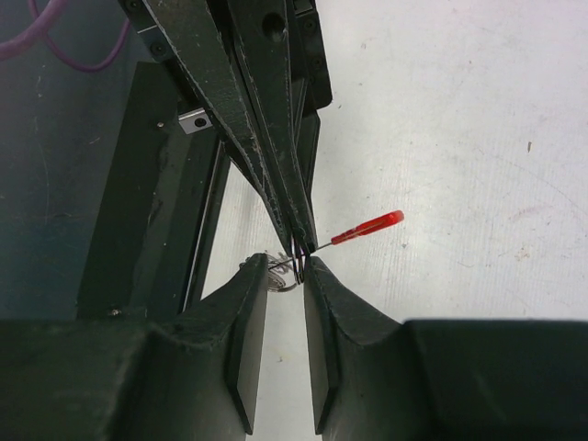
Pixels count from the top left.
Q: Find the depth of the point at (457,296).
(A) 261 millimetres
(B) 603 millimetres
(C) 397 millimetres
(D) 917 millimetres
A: C
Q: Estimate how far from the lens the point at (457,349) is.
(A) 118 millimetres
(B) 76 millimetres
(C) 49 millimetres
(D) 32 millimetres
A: D
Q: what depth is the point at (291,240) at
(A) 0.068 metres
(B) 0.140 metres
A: B
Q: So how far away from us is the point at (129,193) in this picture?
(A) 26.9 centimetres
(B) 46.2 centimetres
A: B
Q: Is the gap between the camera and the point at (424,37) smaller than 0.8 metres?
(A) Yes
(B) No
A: A
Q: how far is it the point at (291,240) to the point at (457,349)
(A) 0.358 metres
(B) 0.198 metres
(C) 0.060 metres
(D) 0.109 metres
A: D
